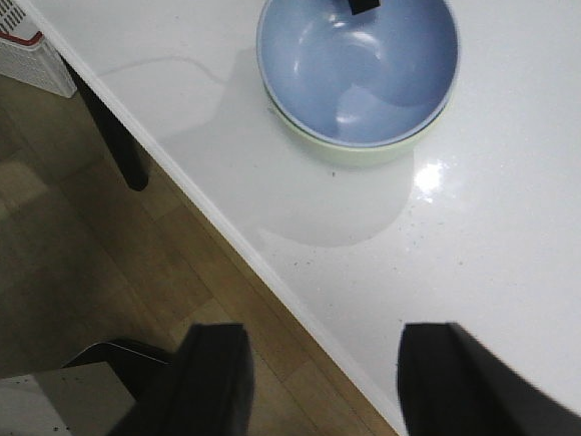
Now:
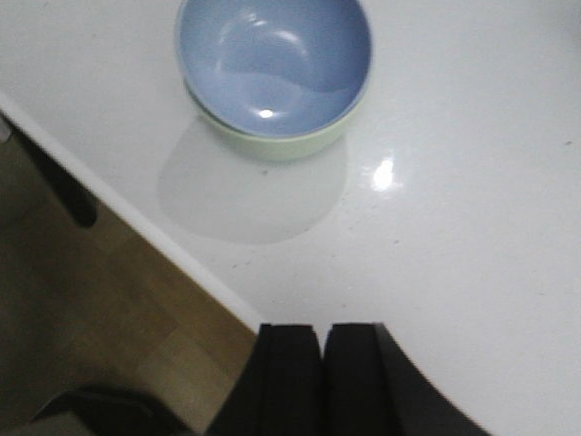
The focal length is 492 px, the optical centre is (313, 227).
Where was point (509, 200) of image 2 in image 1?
[578, 235]
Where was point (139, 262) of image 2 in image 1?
[183, 229]
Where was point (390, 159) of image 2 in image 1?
[460, 176]
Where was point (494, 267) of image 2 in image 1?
[554, 301]
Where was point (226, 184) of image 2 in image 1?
[294, 182]
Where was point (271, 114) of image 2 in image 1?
[344, 120]
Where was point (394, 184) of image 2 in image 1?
[463, 203]
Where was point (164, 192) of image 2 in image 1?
[234, 182]
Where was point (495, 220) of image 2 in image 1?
[561, 253]
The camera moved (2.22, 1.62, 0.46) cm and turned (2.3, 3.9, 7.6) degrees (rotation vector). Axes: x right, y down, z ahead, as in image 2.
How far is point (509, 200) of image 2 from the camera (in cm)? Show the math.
In image 1: (578, 235)
Lens distortion: small
Corrected for the turn = (578, 235) rotated by (-2.3, -3.9, -7.6) degrees = (536, 222)
Parallax in x = 536 − 509 = 27 px
Pixels from centre = 536 − 313 = 223 px
Depth = (focal length × move right − pixels from centre × move ahead) ÷ parallax = (492 × 2.22 − 223 × 0.46) ÷ 27 = (1092.24 − 102.58) ÷ 27 = 989.66 ÷ 27 = 36.7 cm
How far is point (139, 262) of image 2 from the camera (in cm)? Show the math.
In image 1: (183, 229)
Lens distortion: small
Corrected for the turn = (183, 229) rotated by (-2.3, -3.9, -7.6) degrees = (149, 269)
Parallax in x = 149 − 139 = 10 px
Pixels from centre = 149 − 313 = -164 px
Depth = (focal length × move right − pixels from centre × move ahead) ÷ parallax = (492 × 2.22 − (-164) × 0.46) ÷ 10 = (1092.24 − (-75.44)) ÷ 10 = 1167.68 ÷ 10 = 116.8 cm
